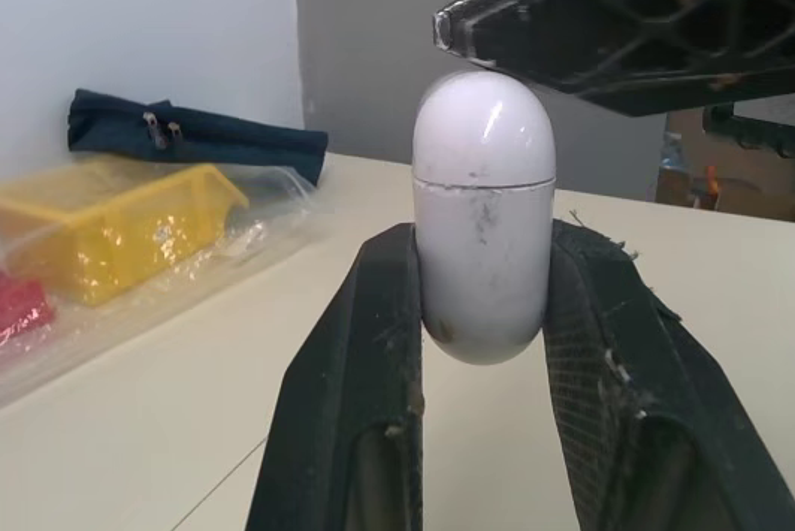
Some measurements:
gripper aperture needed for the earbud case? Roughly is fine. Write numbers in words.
two centimetres
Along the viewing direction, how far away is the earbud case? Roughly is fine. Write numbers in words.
eight centimetres
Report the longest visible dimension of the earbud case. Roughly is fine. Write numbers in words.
four centimetres
